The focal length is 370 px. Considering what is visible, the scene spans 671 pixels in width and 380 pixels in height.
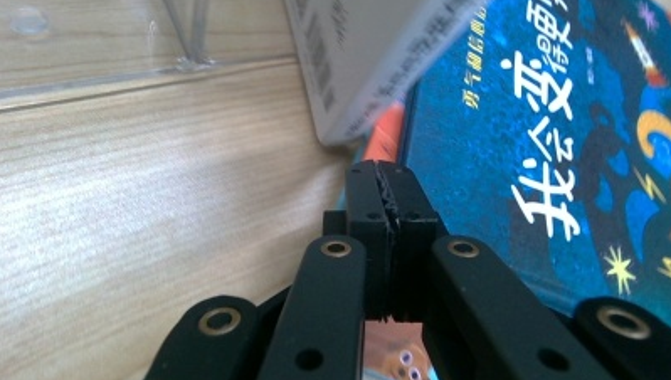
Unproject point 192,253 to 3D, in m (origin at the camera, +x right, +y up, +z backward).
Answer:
(-0.043, -0.019, -0.109)

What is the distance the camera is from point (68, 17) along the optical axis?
0.11m

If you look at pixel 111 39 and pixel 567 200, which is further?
pixel 567 200

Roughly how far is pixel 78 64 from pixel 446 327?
0.13m

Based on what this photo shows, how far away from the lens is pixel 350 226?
77 millimetres

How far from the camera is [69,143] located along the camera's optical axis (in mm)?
104

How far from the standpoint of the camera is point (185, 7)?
0.13 m

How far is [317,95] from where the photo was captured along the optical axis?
0.13 metres

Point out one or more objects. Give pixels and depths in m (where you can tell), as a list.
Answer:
- clear plastic divider rack [182,36]
- blue book [564,143]
- white book [362,52]: 0.095 m

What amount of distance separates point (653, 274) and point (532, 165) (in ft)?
0.26

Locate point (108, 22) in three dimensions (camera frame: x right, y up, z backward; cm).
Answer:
(-7.4, 5.4, -11.8)

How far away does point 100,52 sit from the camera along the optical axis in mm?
114

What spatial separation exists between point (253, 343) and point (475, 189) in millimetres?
89

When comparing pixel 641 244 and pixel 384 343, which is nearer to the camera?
pixel 384 343

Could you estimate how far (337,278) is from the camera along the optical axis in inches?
2.54

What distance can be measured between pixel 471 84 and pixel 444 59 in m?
0.01

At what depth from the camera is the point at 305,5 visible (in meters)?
0.13
